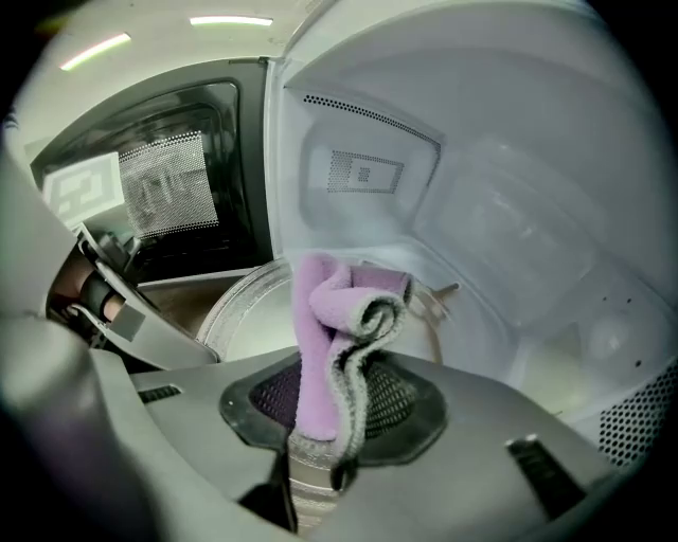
**Question:** Which is further off, the point at (261, 186) or the point at (311, 274)?
a. the point at (311, 274) b. the point at (261, 186)
**Answer:** b.

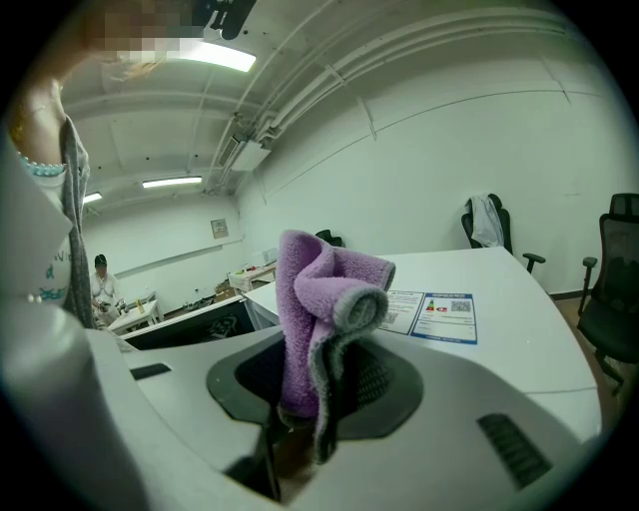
**Question:** Which is further off, the point at (397, 162) or the bunched purple cloth at (320, 290)?
a. the point at (397, 162) b. the bunched purple cloth at (320, 290)
**Answer:** a.

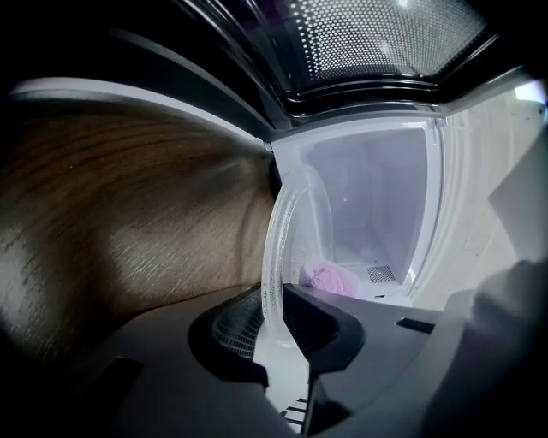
**Question:** Which is further off, the point at (269, 168) or the point at (296, 157)?
a. the point at (296, 157) b. the point at (269, 168)
**Answer:** b.

